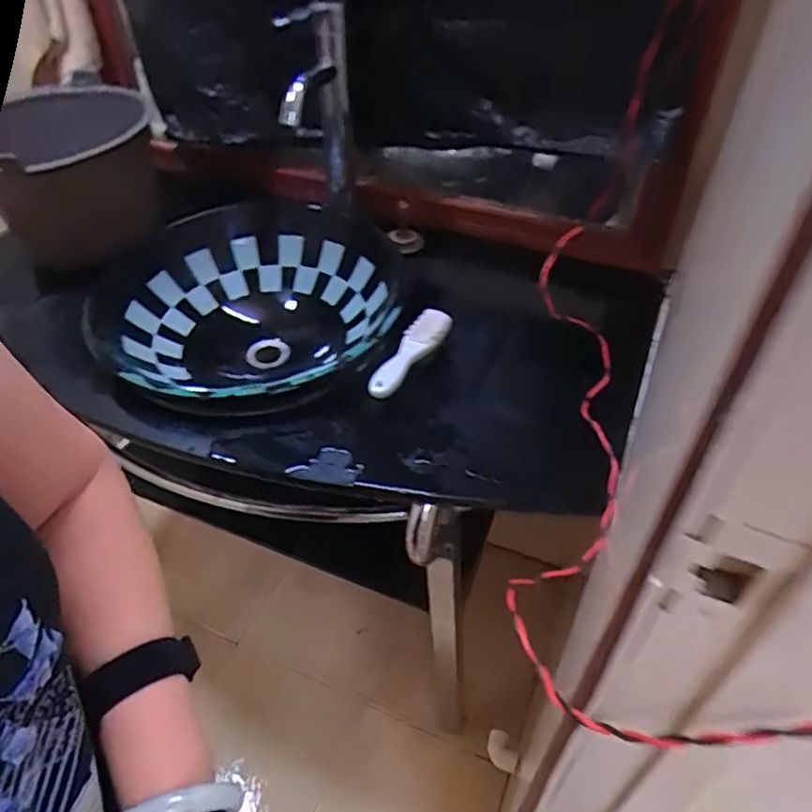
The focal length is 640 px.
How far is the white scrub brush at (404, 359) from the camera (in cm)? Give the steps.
Opposite edges: (445, 313), (370, 395)
Real span across the line of sight ≈ 13.4 cm
Span in the image = √((445 − 370)² + (395 − 313)²) = 111 px
Distance = focal length × real span / span in the image = 640 × 13.4 / 111 = 77.3 cm
